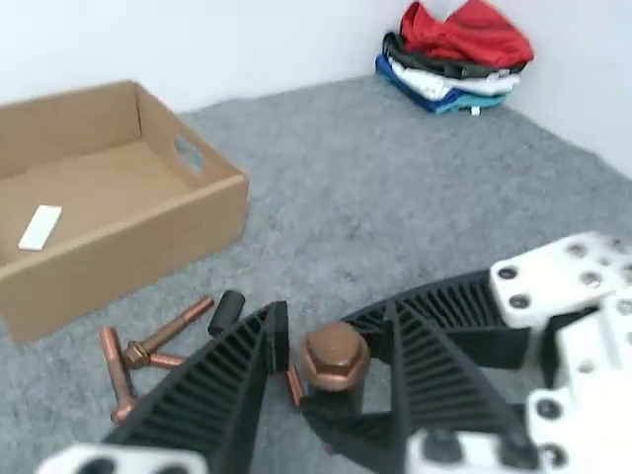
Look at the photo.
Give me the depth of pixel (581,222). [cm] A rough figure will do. 51cm.
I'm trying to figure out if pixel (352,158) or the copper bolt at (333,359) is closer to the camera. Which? The copper bolt at (333,359).
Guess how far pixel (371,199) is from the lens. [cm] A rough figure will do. 48cm.
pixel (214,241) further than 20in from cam No.
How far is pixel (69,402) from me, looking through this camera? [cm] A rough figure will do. 28cm.
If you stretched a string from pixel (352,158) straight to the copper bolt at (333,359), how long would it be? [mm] 425mm.
